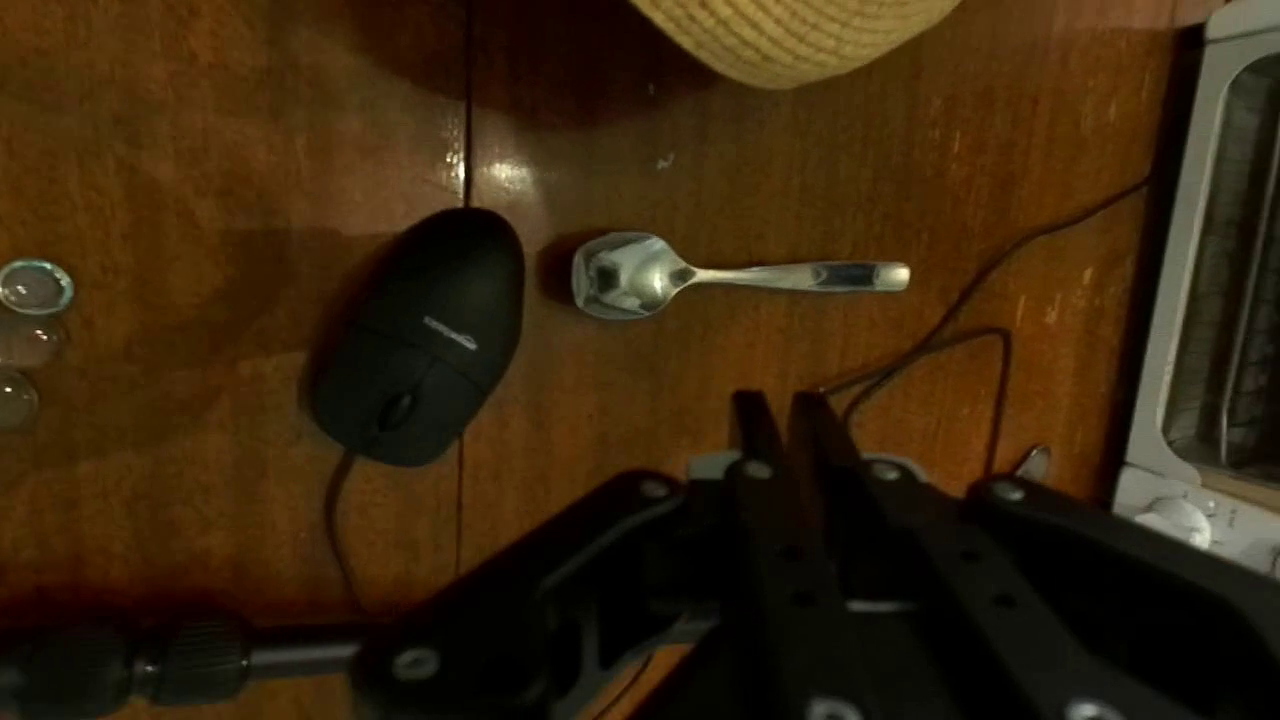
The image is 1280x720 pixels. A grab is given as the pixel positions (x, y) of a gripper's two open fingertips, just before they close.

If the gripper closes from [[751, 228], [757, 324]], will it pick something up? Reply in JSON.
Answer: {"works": true}

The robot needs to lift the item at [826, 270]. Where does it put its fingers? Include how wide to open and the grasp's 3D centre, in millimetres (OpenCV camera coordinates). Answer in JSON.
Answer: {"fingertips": [[742, 245], [742, 306]], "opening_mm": 30, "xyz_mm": [48, -43, 361]}

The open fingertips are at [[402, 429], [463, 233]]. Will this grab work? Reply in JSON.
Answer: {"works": false, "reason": "too_narrow"}

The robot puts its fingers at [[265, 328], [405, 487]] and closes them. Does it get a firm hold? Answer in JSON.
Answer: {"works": false, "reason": "slips"}

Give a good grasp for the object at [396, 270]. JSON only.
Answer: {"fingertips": [[337, 276], [515, 380]]}

